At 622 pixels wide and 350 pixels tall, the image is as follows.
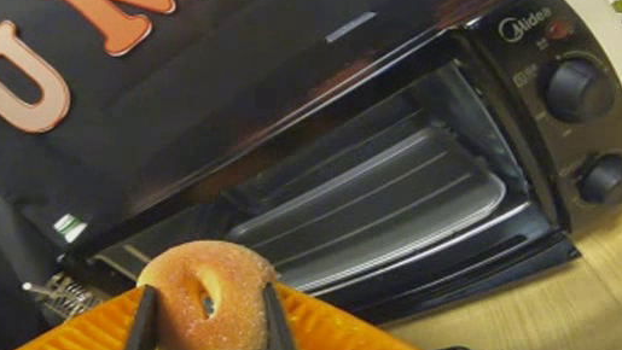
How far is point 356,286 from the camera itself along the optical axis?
0.840ft

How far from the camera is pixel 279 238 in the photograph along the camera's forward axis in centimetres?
33.3

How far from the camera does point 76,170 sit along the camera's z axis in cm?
86.3

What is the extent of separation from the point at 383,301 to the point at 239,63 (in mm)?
623

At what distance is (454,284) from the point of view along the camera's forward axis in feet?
0.750

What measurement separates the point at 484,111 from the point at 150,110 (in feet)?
2.450

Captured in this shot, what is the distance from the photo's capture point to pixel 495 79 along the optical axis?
0.164 metres

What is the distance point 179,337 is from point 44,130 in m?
0.919

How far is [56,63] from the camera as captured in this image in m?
0.702

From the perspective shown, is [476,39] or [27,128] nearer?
[476,39]

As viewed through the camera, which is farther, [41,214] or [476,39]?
[41,214]

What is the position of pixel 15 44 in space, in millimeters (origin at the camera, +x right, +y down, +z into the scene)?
(-656, -346, 664)

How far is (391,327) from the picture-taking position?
24.9cm

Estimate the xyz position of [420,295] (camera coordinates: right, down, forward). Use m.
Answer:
(0.074, 0.087, 0.237)

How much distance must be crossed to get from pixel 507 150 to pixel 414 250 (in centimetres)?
9.5

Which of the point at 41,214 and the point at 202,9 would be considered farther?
the point at 41,214

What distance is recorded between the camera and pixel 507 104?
0.556ft
